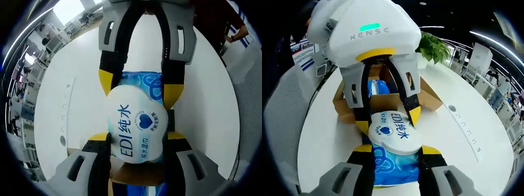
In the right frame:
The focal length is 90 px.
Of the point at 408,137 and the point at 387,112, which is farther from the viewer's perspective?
the point at 387,112

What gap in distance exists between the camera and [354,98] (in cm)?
11.3

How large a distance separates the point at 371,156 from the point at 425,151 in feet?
0.188

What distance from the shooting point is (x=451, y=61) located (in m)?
4.261

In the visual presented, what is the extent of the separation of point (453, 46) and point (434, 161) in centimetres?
679.5

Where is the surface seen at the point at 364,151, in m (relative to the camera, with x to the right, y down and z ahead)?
(-0.035, 0.049, 0.078)

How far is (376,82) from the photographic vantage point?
0.265 m

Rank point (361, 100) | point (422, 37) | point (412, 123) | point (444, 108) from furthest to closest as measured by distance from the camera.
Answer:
point (422, 37), point (444, 108), point (412, 123), point (361, 100)

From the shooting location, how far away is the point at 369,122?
127 mm

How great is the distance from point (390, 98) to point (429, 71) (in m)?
0.552

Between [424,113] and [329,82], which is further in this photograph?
[329,82]

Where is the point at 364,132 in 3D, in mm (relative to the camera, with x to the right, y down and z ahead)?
(-54, 45, 132)

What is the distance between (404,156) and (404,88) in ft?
0.277

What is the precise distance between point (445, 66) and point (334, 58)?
1175 millimetres

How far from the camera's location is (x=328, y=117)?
0.214 metres

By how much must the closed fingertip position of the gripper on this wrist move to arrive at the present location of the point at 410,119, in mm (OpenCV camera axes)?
(10, -33, 11)

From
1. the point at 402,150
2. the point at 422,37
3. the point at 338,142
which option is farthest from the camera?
the point at 422,37

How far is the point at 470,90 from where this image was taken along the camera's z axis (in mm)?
515

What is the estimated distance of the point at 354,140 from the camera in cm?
18.3

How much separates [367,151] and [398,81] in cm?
9.2

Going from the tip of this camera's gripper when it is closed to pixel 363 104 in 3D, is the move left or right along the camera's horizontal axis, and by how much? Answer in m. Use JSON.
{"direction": "left", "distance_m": 0.059}

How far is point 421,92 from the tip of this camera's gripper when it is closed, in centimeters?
10.9

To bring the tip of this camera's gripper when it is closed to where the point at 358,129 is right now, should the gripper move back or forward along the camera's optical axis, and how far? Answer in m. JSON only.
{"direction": "forward", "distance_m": 0.079}

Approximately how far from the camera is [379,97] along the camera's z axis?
0.178m

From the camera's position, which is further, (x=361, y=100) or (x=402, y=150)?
(x=361, y=100)

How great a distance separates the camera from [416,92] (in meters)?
0.118

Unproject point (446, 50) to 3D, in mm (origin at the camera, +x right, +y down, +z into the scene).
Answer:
(347, -383, 448)
